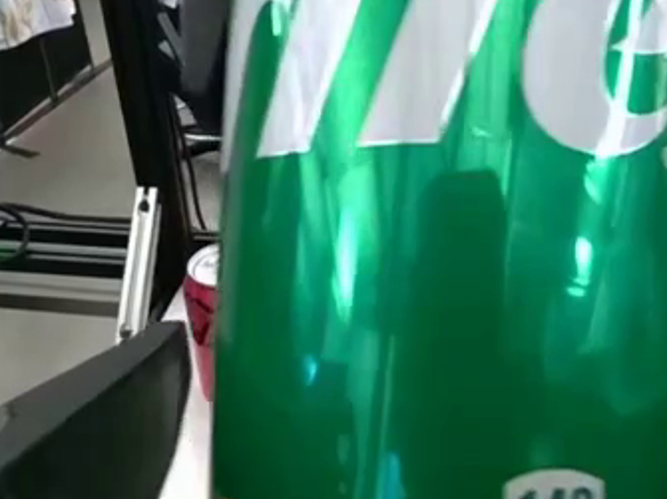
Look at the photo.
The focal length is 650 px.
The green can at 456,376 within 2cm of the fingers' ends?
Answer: No
